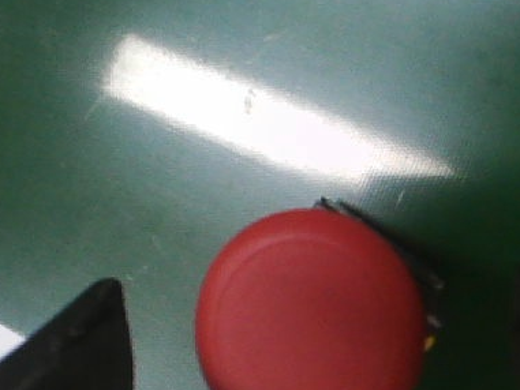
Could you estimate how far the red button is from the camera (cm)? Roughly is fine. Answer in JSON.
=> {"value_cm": 12}
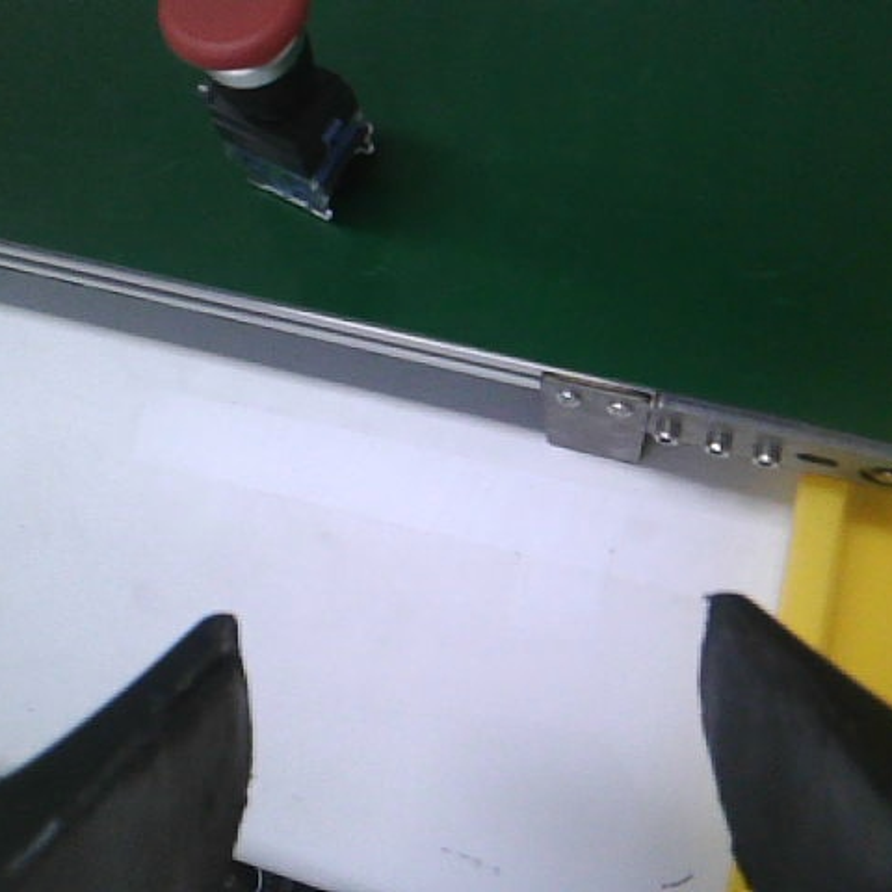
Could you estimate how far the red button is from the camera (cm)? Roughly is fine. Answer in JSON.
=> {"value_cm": 22}
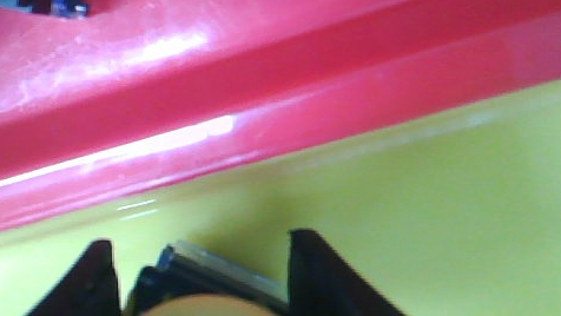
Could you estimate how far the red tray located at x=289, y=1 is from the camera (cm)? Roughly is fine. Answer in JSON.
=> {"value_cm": 15}
